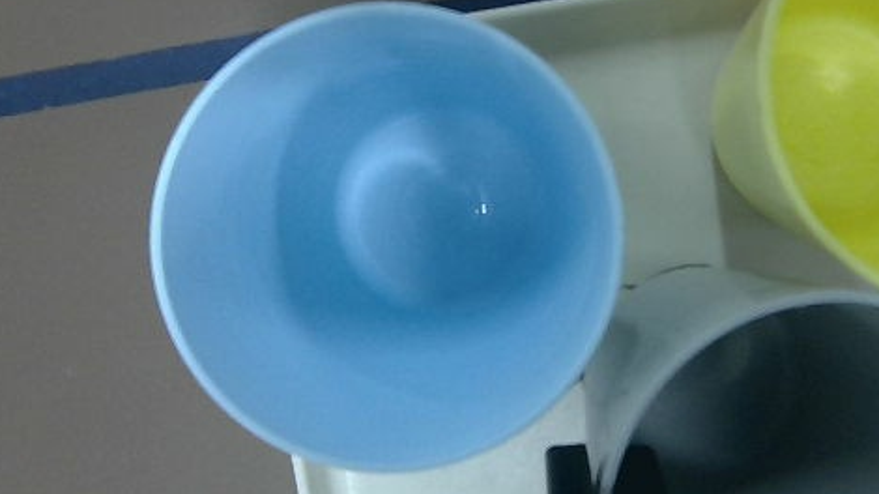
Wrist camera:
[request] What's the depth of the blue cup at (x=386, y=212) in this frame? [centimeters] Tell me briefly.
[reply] 22.2cm or so.
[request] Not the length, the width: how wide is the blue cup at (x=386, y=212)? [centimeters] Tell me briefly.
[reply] 7.8cm wide.
